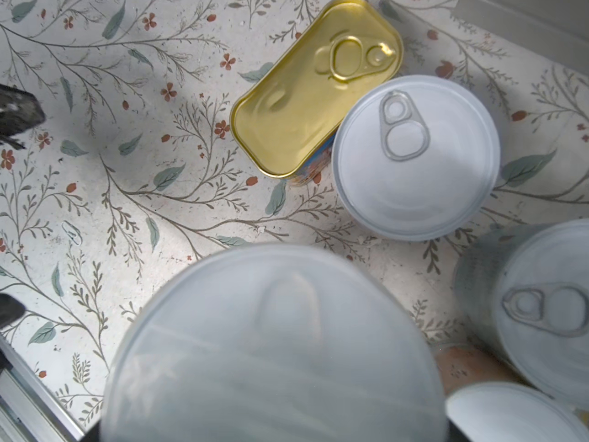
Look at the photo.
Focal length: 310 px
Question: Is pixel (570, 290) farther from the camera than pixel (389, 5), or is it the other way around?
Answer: pixel (389, 5)

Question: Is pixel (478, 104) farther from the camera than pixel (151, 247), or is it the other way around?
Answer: pixel (151, 247)

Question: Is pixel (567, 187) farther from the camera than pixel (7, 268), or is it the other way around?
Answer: pixel (7, 268)

